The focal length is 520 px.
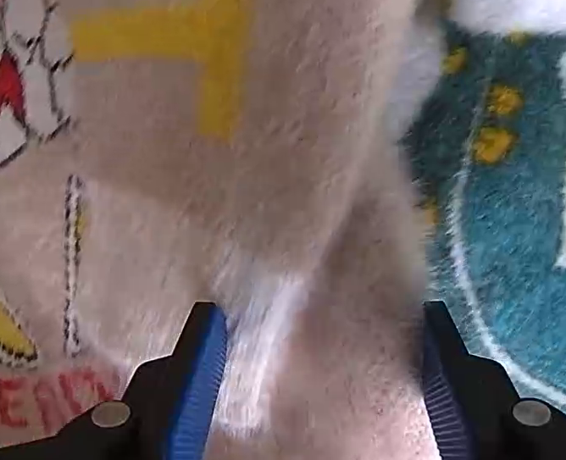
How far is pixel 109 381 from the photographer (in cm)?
16.8

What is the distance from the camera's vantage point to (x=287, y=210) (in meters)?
0.128

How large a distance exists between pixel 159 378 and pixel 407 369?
0.062 m

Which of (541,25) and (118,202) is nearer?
(541,25)

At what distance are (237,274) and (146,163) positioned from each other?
4.2 centimetres

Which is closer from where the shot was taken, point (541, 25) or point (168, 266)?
point (541, 25)

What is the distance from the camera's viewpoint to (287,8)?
0.113 meters

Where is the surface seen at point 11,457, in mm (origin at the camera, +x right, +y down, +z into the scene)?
(-46, 39, 73)

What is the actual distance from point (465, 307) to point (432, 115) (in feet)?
0.157

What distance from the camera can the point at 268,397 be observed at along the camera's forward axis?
14.2 cm

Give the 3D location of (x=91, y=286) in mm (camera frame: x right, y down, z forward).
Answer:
(-64, 20, 166)

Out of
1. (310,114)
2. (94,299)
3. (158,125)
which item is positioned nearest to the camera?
(310,114)

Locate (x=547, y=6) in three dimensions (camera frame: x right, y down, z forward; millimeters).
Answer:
(62, -52, 102)

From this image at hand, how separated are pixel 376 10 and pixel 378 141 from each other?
3.3 cm

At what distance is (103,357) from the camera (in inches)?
6.59

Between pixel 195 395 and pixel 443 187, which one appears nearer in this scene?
pixel 195 395

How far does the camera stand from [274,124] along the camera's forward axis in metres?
0.124

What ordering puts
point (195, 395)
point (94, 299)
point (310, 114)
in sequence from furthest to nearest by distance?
point (94, 299)
point (310, 114)
point (195, 395)

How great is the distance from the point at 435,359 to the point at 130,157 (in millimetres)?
102

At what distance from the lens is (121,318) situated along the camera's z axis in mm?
160

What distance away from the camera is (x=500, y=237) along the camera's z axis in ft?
0.378

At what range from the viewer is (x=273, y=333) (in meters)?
0.136
